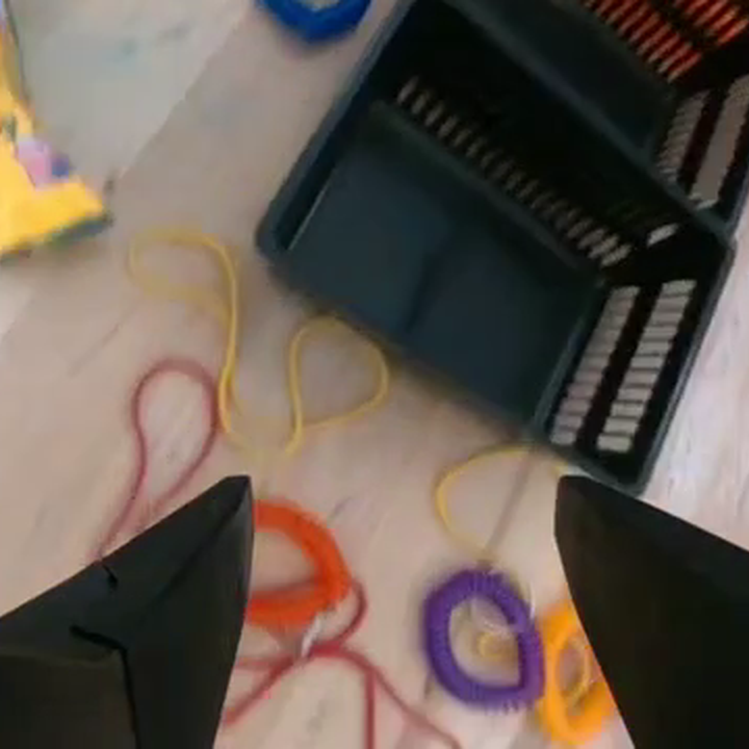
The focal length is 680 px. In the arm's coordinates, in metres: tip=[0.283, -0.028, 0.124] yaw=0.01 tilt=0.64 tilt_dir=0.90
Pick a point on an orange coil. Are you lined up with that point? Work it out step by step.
Orange coil: pixel (281, 610)
Where the gripper would land if lowered vertically: (207, 487)
Offset right in the picture ≈ 0.026 m
Offset up in the picture ≈ -0.041 m
Picture right, in the arm's axes = (cos(yaw), sin(yaw)) = (cos(0.01), sin(0.01)) = (1.000, 0.010)
Picture up, in the arm's axes = (-sin(yaw), cos(yaw)) = (-0.010, 1.000)
Move = offset right * picture right + offset up * picture up = 0.026 * (1.000, 0.010) + (-0.041) * (-0.010, 1.000) = (0.026, -0.041) m
New position = tip + move = (0.283, -0.028) + (0.026, -0.041) = (0.309, -0.069) m
Distance to move = sqrt(0.026^2 + (-0.041)^2) = 0.049 m
Lined up (within 0.02 m)? 0.049 >= 0.02, so no
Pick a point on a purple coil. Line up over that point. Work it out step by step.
Purple coil: pixel (475, 583)
Where the gripper would land if lowered vertically: (207, 487)
Offset right in the picture ≈ 0.099 m
Offset up in the picture ≈ -0.037 m
Picture right, in the arm's axes = (cos(yaw), sin(yaw)) = (cos(0.01), sin(0.01)) = (1.000, 0.010)
Picture up, in the arm's axes = (-sin(yaw), cos(yaw)) = (-0.010, 1.000)
Move = offset right * picture right + offset up * picture up = 0.099 * (1.000, 0.010) + (-0.037) * (-0.010, 1.000) = (0.099, -0.036) m
New position = tip + move = (0.283, -0.028) + (0.099, -0.036) = (0.382, -0.064) m
Distance to move = sqrt(0.099^2 + (-0.036)^2) = 0.105 m
Lined up already (within 0.02 m)? 0.105 >= 0.02, so no
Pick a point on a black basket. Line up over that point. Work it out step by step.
Black basket: pixel (481, 221)
Where the gripper would land if lowered vertically: (207, 487)
Offset right in the picture ≈ 0.107 m
Offset up in the picture ≈ 0.106 m
Picture right, in the arm's axes = (cos(yaw), sin(yaw)) = (cos(0.01), sin(0.01)) = (1.000, 0.010)
Picture up, in the arm's axes = (-sin(yaw), cos(yaw)) = (-0.010, 1.000)
Move = offset right * picture right + offset up * picture up = 0.107 * (1.000, 0.010) + 0.106 * (-0.010, 1.000) = (0.106, 0.107) m
New position = tip + move = (0.283, -0.028) + (0.106, 0.107) = (0.389, 0.079) m
Distance to move = sqrt(0.106^2 + 0.107^2) = 0.151 m
Lined up already (within 0.02 m)? 0.151 >= 0.02, so no
